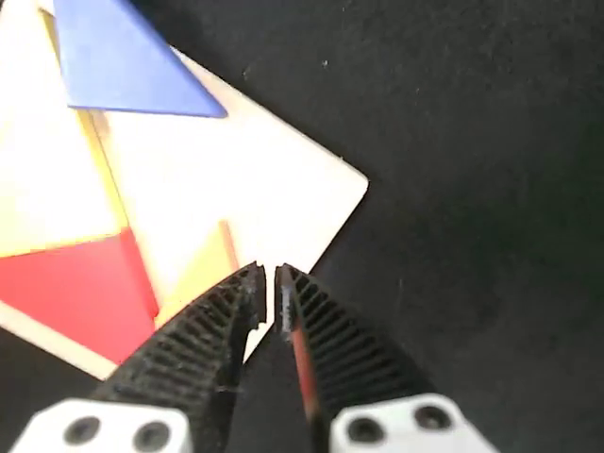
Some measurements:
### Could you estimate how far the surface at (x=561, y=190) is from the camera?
That's 15.2 cm.

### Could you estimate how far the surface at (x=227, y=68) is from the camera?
That's 14.3 cm.

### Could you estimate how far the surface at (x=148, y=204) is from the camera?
That's 15.8 cm.

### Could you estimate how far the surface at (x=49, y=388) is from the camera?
That's 18.7 cm.

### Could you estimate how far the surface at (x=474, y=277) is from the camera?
That's 16.4 cm.

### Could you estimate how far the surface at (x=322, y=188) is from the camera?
That's 15.5 cm.

